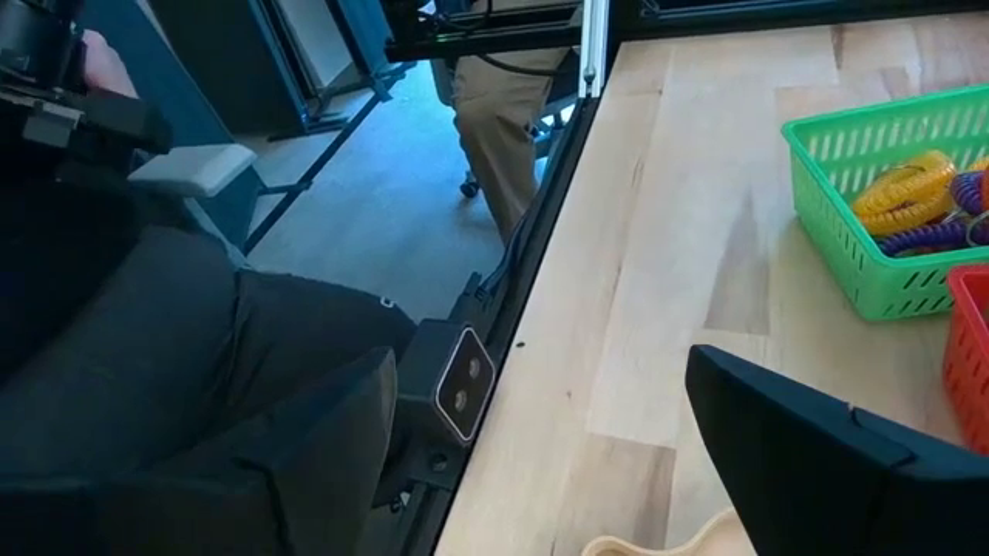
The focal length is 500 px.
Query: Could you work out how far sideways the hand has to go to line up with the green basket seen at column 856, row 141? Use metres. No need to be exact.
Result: 0.18 metres right
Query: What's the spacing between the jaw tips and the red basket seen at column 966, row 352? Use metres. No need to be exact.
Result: around 0.18 metres
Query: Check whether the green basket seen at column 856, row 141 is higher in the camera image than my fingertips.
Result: yes
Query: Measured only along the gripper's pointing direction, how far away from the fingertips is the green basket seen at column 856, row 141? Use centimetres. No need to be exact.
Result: around 19 centimetres
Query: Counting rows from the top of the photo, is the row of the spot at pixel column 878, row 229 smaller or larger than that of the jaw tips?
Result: smaller
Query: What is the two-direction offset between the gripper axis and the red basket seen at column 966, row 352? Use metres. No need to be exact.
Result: 0.16 metres right, then 0.04 metres down
